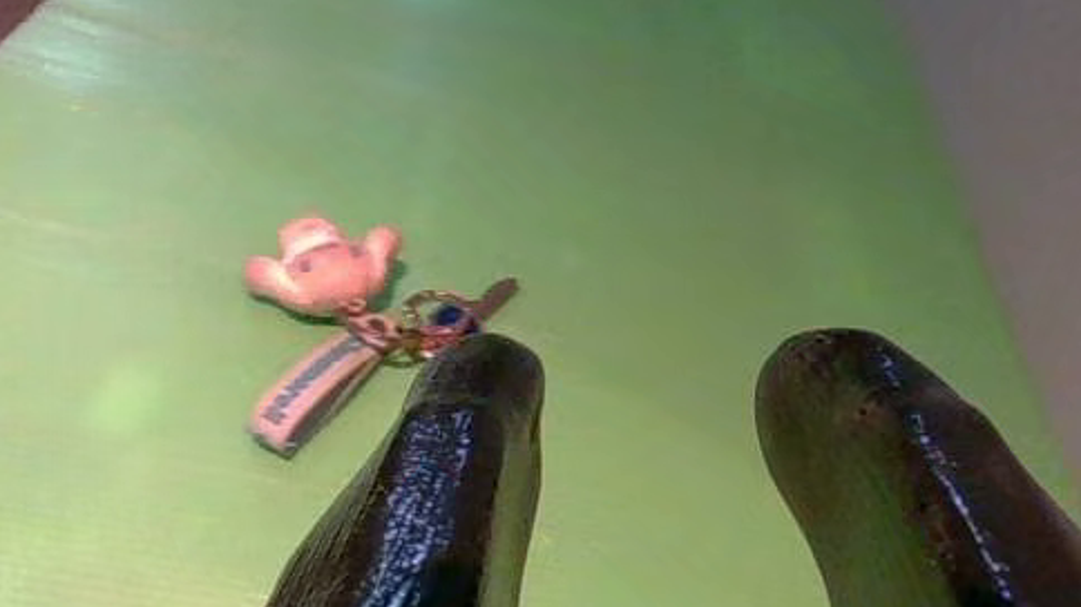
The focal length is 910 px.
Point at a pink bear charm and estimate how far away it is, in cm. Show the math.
Location: (322, 275)
Endpoints: (254, 258), (385, 275)
Apparent size = √((385 − 254)² + (275 − 258)²) = 132 px
Actual size ≈ 4.2 cm
Distance = focal length × actual size / apparent size = 910 × 4.2 / 132 = 29.0 cm
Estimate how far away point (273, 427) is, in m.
0.258
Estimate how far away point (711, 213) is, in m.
0.407
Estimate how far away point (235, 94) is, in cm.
36.9
